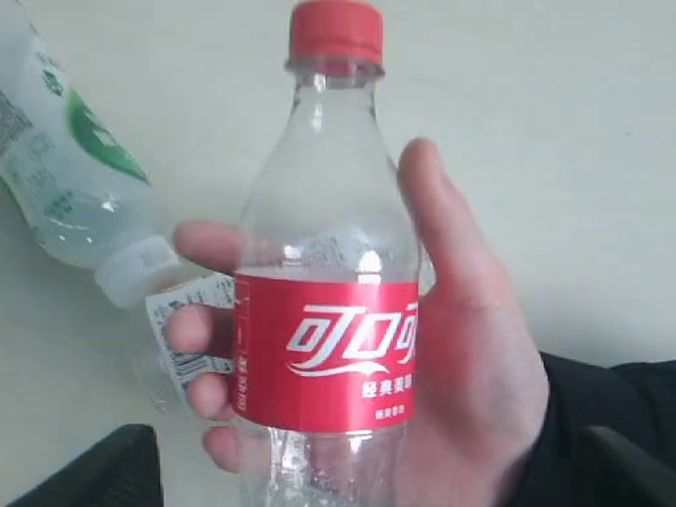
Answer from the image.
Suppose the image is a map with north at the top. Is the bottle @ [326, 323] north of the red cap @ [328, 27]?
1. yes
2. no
2. no
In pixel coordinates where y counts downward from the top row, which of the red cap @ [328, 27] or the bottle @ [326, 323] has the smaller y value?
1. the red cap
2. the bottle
1. the red cap
